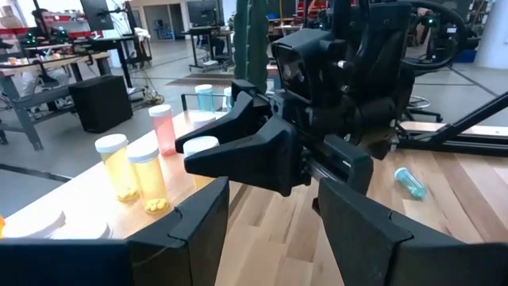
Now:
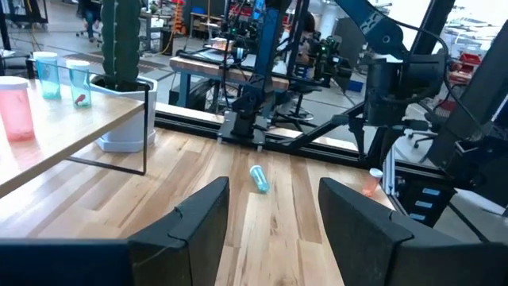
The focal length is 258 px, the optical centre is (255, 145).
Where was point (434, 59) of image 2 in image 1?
moved
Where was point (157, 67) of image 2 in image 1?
hidden
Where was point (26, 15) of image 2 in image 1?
[137, 57]
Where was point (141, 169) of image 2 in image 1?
hidden
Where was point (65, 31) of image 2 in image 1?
[164, 63]
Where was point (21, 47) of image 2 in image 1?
[138, 83]
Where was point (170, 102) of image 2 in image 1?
hidden
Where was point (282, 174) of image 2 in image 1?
[433, 175]
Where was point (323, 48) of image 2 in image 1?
[430, 21]
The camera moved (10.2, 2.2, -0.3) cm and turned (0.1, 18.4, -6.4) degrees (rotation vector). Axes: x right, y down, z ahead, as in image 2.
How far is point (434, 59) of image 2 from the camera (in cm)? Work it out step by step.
Match in image 1: it moved, so can't triangulate
Estimated depth ~ 46.9 cm
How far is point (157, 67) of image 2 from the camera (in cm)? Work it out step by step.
Match in image 1: hidden, so can't triangulate
Estimated depth ~ 439.4 cm
